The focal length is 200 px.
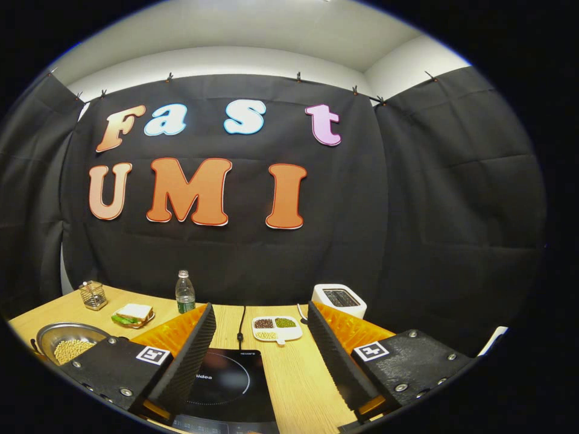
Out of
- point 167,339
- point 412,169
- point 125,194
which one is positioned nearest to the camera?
point 167,339

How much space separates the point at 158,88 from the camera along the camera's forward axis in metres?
0.65

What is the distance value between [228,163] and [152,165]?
0.34m

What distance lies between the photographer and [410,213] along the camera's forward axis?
800 millimetres

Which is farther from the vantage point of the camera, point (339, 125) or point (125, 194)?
point (339, 125)

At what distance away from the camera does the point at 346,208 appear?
0.89m

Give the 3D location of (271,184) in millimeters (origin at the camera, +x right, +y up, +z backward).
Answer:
(-72, 152, -796)

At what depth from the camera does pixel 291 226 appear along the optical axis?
81.4cm

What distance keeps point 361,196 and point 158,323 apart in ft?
3.44

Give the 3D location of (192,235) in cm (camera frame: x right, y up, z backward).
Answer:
(-38.9, -8.7, -71.2)

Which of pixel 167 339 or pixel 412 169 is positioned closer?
pixel 167 339

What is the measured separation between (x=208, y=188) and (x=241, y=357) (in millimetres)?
680

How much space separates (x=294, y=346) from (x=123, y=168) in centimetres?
105.8

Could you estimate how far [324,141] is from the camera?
2.800 ft

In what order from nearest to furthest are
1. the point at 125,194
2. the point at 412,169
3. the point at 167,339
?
the point at 167,339, the point at 125,194, the point at 412,169

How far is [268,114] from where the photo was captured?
2.596 ft

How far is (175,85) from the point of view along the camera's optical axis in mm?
670

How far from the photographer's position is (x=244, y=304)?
768 mm

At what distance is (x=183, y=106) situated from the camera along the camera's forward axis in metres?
0.69

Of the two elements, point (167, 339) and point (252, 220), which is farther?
point (252, 220)

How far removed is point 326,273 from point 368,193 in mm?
484

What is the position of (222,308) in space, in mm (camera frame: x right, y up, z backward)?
(-255, -417, -662)

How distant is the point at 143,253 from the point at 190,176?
0.44m
